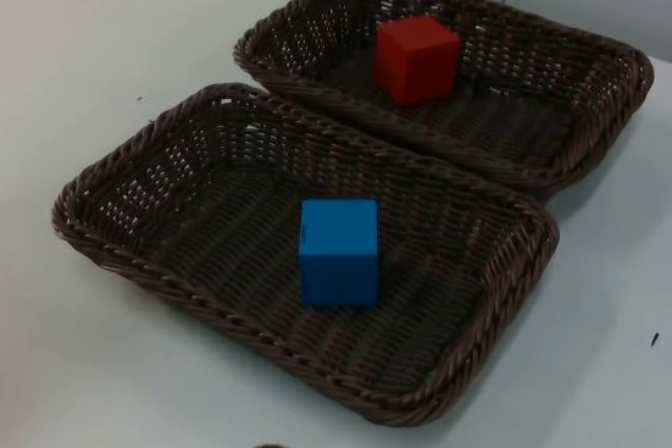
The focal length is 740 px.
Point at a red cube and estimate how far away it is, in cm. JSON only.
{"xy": [420, 57], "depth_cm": 58.9}
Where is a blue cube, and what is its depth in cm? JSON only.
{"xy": [340, 250], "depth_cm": 45.4}
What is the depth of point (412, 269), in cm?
50.8
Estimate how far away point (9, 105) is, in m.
0.664
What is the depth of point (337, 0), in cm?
65.9
